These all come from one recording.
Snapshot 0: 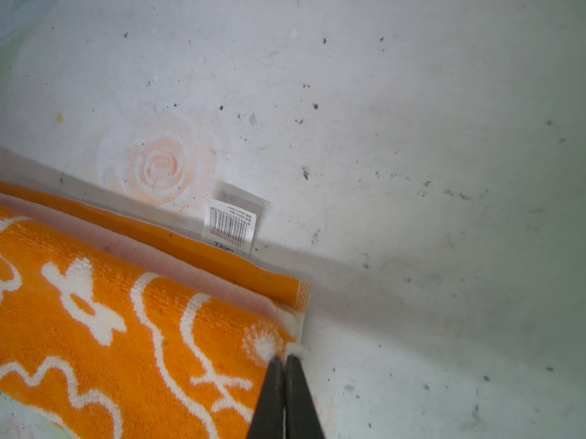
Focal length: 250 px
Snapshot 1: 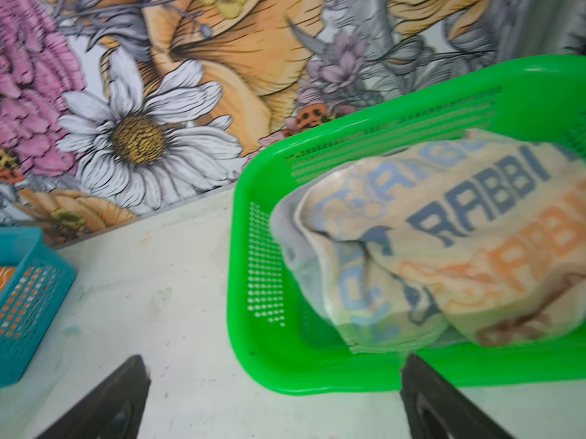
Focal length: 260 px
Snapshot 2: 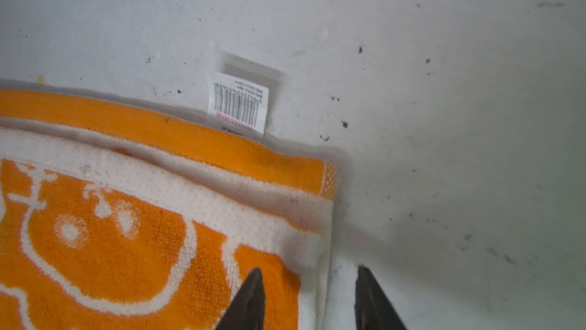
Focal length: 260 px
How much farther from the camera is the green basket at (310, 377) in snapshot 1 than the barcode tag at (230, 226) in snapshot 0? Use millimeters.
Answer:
58
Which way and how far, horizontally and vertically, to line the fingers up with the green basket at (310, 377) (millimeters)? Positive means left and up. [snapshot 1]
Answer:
-30, -99
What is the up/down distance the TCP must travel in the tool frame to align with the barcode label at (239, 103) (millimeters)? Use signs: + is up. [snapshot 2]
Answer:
43
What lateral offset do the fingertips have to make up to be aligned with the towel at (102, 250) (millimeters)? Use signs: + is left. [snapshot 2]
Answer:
106
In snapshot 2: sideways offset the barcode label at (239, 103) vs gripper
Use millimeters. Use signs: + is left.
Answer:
31
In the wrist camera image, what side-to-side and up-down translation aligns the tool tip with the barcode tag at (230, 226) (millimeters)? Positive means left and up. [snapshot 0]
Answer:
28, 25
